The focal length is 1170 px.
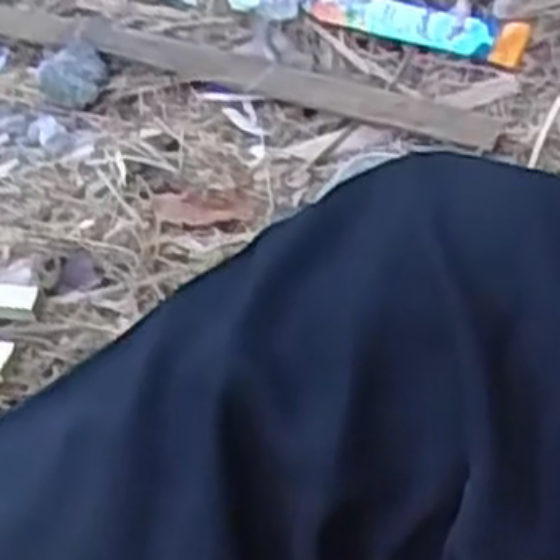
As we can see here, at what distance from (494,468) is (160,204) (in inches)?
14.65

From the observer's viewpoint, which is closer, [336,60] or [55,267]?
[55,267]

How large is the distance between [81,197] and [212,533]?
36.0 cm

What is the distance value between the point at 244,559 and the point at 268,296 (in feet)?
0.275

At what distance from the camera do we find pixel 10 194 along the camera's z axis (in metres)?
0.694

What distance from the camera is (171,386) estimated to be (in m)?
0.367

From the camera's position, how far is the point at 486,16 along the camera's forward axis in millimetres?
763

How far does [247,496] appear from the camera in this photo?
1.161 ft

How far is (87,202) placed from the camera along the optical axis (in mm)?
677

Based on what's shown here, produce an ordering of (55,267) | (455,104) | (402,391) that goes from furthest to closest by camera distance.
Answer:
(455,104) → (55,267) → (402,391)

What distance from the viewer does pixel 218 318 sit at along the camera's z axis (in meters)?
0.366

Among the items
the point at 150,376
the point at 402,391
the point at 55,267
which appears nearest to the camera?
the point at 402,391

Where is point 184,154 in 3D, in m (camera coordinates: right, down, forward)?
(-0.056, -0.074, 0.702)

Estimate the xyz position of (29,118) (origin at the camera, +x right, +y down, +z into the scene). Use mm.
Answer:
(-155, -99, 735)

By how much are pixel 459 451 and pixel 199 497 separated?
0.083 meters

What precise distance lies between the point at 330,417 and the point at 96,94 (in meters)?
0.444

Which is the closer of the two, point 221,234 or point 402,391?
point 402,391

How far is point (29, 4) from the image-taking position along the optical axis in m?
0.832

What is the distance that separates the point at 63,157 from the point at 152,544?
1.292 feet

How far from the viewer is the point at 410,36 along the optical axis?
2.480 ft

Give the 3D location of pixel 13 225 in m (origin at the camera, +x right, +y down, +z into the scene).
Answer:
(-0.153, -0.031, 0.679)

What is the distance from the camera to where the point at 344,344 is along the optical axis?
340mm
